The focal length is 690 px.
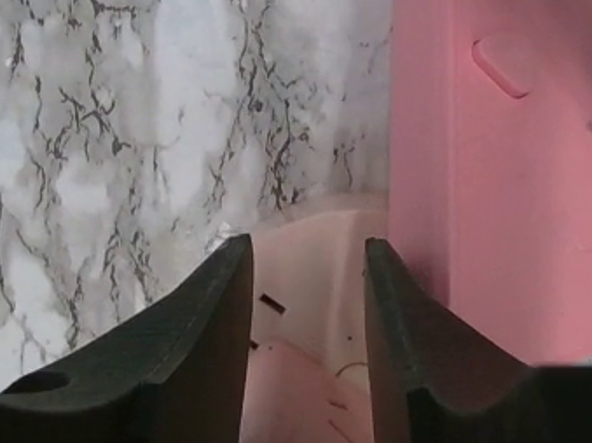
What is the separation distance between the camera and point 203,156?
0.689 ft

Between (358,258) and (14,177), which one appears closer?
(358,258)

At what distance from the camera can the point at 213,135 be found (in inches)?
8.21

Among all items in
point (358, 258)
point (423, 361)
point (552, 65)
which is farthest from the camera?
point (358, 258)

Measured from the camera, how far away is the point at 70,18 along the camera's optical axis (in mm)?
204

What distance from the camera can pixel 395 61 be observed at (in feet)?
0.559

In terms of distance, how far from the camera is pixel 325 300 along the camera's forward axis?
0.611ft

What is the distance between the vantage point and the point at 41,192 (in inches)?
8.47

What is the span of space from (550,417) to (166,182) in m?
0.188

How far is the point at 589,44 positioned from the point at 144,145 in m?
0.129

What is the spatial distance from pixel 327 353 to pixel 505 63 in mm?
91

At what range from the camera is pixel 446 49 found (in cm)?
14.5

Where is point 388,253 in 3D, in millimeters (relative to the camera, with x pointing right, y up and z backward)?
(18, -6, -132)

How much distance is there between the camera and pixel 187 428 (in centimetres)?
8.8

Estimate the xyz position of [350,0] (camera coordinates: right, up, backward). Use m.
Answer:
(0.016, 0.066, -0.198)

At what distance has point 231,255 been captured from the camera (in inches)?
5.20

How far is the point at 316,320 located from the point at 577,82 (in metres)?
0.090

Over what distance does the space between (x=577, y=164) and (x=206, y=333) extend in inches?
3.71

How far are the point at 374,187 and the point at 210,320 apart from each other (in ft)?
0.384

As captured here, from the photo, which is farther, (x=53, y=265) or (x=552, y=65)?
(x=53, y=265)

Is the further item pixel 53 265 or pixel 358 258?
pixel 53 265

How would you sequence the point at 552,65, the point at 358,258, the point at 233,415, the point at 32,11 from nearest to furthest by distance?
the point at 233,415, the point at 552,65, the point at 358,258, the point at 32,11

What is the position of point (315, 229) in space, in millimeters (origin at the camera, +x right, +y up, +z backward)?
(5, -2, -183)
